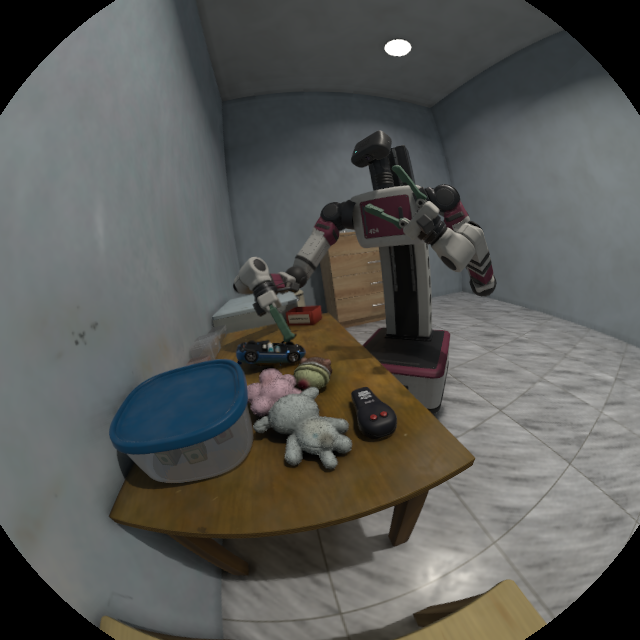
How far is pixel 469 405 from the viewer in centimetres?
77.8

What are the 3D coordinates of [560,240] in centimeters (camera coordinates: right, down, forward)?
(203.9, -67.4, 107.5)

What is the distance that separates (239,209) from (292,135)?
3.122 feet

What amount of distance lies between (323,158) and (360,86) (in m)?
1.110

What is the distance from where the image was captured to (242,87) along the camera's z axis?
1340 mm

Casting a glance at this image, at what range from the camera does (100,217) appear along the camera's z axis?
0.262m

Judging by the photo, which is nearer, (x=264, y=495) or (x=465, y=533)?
(x=264, y=495)

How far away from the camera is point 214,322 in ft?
3.085

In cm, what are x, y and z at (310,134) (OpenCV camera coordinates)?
(-9.6, -188.2, 178.9)

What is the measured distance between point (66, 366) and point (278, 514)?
346 millimetres

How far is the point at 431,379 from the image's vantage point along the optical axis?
690 millimetres

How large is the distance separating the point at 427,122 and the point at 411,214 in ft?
9.026

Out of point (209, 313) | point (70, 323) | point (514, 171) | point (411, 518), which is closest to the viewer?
point (70, 323)

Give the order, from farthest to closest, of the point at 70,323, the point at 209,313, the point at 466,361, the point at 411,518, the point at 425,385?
the point at 466,361 → the point at 209,313 → the point at 425,385 → the point at 411,518 → the point at 70,323

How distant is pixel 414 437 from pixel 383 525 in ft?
1.318

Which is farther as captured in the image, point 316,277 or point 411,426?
point 316,277

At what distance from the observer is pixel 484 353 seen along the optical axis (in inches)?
44.23

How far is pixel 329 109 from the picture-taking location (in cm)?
172.8

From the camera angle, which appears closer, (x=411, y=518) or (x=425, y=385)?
(x=411, y=518)

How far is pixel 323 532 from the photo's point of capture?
423 mm

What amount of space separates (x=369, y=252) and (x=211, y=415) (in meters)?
1.785

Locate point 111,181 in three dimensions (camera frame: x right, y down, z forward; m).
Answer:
(-0.445, -0.295, 0.276)

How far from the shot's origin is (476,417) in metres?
0.702
